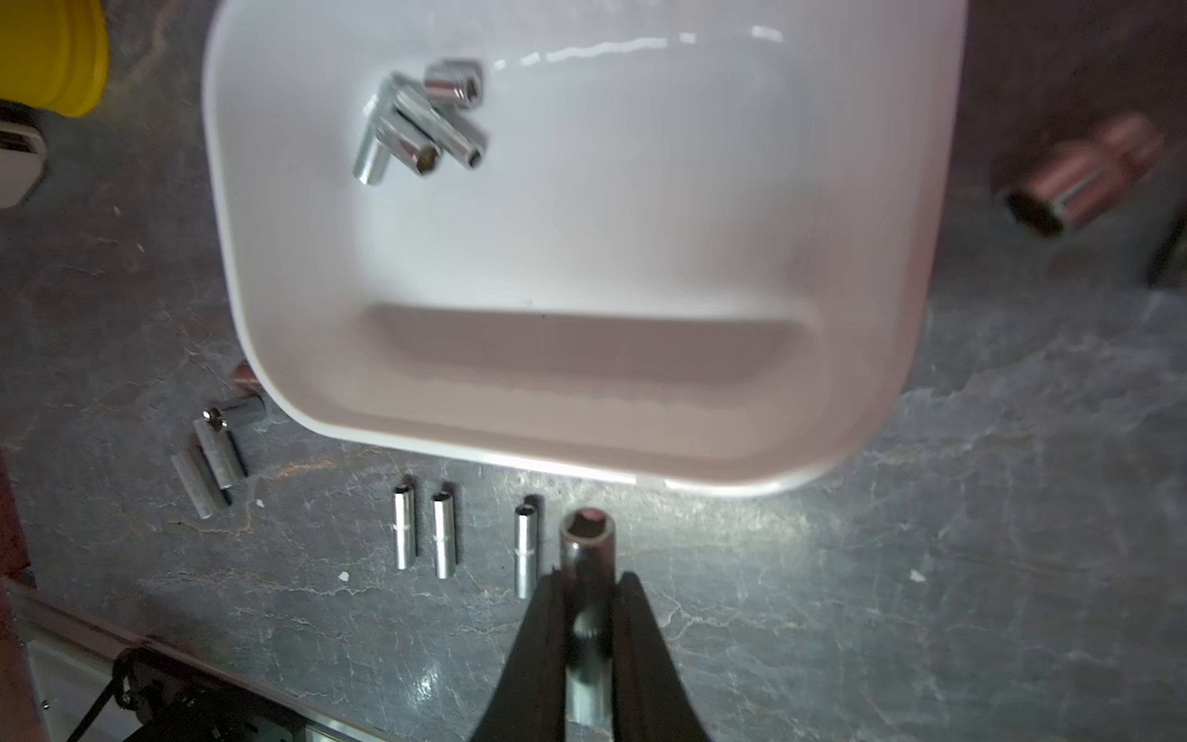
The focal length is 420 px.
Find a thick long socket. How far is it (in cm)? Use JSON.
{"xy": [525, 514], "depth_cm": 22.2}
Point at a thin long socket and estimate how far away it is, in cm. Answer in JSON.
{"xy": [442, 501], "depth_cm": 23.5}
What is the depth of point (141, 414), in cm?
32.0
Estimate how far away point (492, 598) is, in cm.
24.8
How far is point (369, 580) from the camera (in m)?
0.28
